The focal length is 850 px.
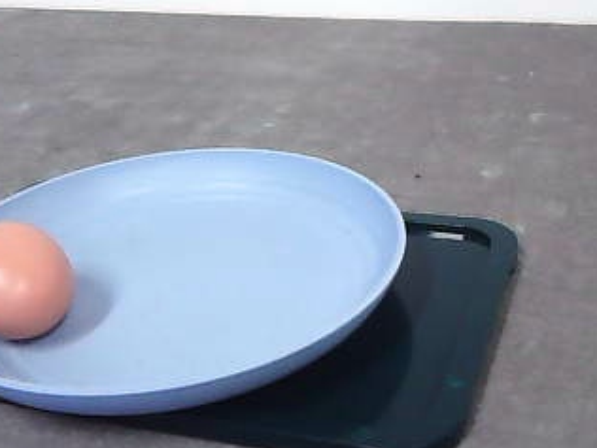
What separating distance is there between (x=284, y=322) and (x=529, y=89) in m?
0.300

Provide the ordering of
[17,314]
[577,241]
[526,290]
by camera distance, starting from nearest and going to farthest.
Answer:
1. [17,314]
2. [526,290]
3. [577,241]

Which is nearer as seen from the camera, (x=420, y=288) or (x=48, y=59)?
(x=420, y=288)

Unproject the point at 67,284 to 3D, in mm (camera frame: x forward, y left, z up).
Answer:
(346, 90, -24)

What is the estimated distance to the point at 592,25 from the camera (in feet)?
2.200

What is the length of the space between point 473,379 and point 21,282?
173mm

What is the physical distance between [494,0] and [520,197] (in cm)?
30.5

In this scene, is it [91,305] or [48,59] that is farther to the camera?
[48,59]

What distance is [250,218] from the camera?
0.418m

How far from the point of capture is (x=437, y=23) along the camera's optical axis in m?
0.705

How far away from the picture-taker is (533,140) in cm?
49.4

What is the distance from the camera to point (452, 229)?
0.403 metres

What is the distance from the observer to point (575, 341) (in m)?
0.329

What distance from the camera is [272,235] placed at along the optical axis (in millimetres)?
405

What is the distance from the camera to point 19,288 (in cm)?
33.2

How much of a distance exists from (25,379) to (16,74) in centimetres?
39.6

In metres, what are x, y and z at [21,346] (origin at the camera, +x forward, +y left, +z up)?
(0.346, 0.108, -0.049)

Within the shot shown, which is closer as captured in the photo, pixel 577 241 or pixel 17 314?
pixel 17 314

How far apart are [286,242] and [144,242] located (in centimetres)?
6.7

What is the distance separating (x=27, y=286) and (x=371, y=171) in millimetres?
211

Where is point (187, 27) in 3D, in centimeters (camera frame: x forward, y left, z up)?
(74.4, 9.1, 16.4)

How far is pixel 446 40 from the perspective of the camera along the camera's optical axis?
66.9cm

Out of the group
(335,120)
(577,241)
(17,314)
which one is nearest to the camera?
(17,314)
